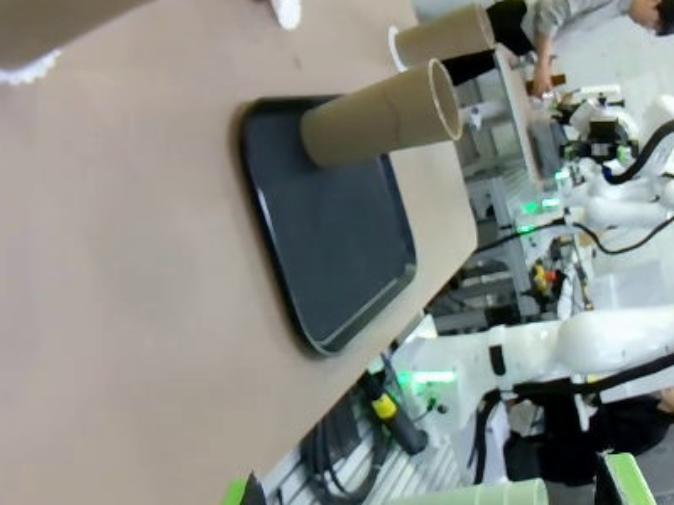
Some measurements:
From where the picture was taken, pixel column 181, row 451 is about 413 millimetres away.
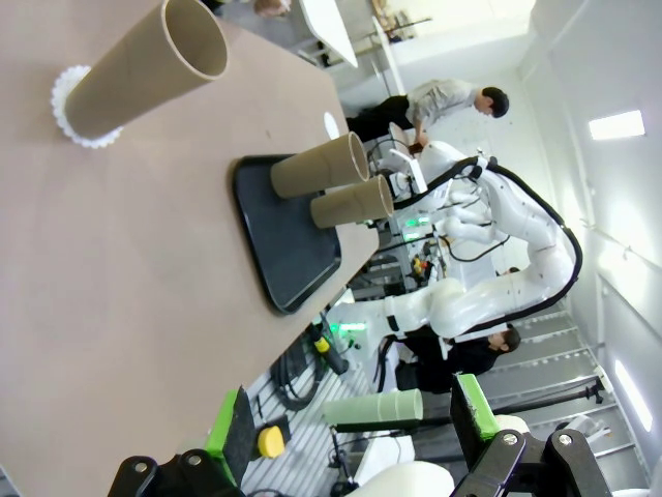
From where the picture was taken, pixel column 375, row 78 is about 3817 millimetres away.
